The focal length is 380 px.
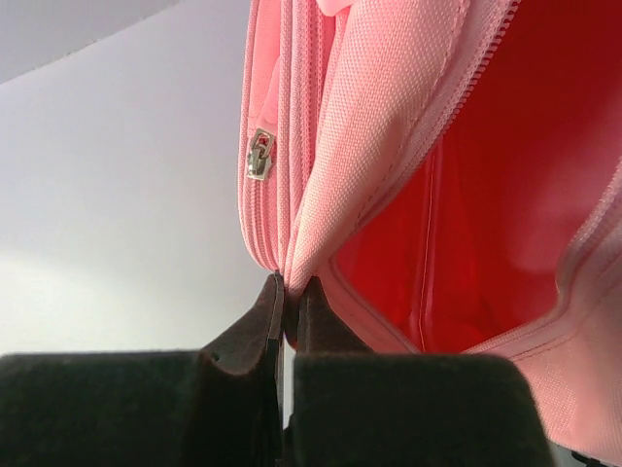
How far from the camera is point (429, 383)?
33 mm

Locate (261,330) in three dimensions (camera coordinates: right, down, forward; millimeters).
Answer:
(-13, 23, 92)

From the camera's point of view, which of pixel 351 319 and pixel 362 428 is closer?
pixel 362 428

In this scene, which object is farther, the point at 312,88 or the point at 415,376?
the point at 312,88

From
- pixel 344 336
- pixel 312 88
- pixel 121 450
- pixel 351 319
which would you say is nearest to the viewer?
pixel 121 450

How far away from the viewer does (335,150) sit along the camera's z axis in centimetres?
10.8

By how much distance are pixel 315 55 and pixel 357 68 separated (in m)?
0.02

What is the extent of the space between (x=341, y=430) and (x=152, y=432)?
0.049ft

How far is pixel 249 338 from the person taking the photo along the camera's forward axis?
0.284 feet

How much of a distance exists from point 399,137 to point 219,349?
71 millimetres

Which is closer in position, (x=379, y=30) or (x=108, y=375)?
(x=108, y=375)

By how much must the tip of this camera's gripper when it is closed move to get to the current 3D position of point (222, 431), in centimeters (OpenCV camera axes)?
(-0.6, 0.5, -10.2)

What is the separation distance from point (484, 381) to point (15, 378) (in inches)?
1.58

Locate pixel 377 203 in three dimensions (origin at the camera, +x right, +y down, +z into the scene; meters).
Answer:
(0.020, -0.010, 0.121)

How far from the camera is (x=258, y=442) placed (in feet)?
0.21

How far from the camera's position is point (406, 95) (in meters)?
0.10

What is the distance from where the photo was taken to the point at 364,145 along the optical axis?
4.09 inches

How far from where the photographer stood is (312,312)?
0.337ft

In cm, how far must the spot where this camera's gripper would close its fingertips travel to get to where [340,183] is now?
5.4

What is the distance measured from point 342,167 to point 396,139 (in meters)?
0.02

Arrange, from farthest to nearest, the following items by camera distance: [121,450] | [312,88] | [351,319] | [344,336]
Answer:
1. [351,319]
2. [312,88]
3. [344,336]
4. [121,450]

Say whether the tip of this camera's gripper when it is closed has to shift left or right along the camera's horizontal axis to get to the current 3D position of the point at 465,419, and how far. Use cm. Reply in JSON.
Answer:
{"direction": "right", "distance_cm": 1.8}

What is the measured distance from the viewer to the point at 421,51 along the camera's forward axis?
0.301 feet

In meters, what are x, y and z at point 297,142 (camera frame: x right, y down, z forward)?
(-0.005, -0.029, 0.118)

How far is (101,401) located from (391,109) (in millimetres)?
90

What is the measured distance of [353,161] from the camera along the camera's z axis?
0.350 ft
